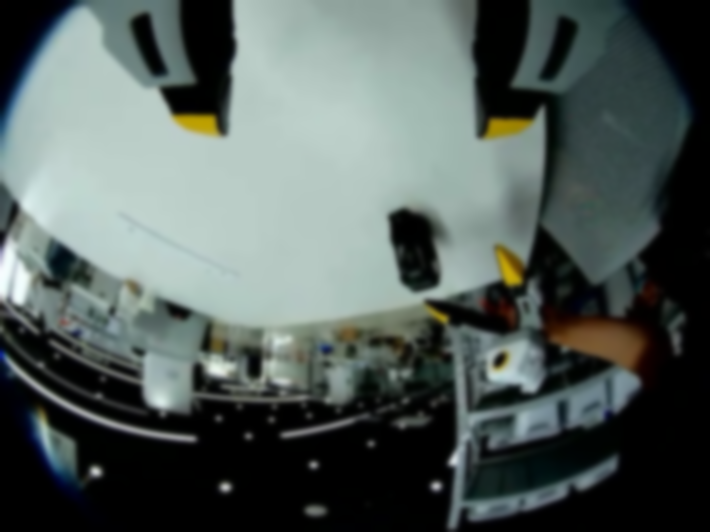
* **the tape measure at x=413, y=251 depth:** 28.6 centimetres.
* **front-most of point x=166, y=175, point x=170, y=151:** Point x=170, y=151.
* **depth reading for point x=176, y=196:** 24.8 centimetres.
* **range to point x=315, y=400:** 474.7 centimetres.
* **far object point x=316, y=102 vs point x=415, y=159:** Point x=415, y=159.
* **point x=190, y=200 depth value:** 25.7 centimetres.
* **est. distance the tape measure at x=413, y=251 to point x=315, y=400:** 583.0 centimetres.
